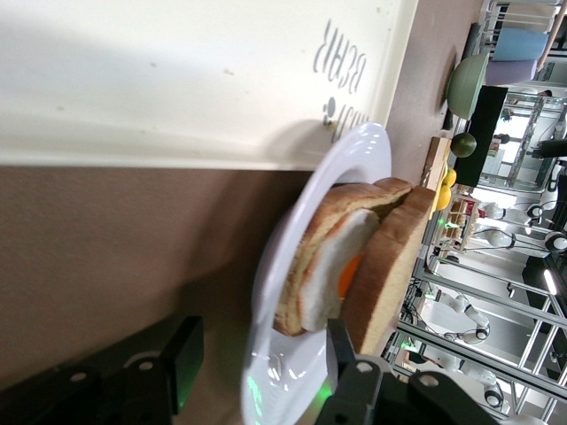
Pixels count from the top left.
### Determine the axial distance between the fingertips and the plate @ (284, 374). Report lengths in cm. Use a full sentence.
The forward offset of the plate @ (284, 374) from the gripper's fingertips along the approach axis is 6 cm.

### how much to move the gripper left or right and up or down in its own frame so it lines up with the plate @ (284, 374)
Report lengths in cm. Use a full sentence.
The sideways and vertical offset from the gripper's axis to the plate @ (284, 374) is 1 cm right and 5 cm down.

